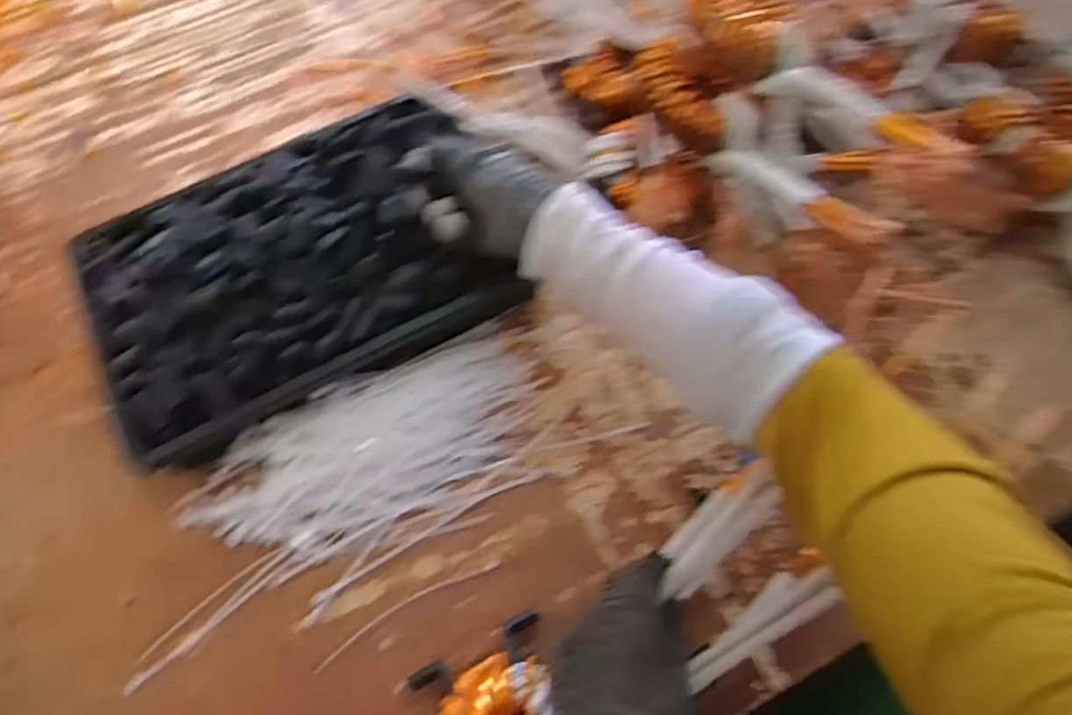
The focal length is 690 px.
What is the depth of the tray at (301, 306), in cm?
58.1
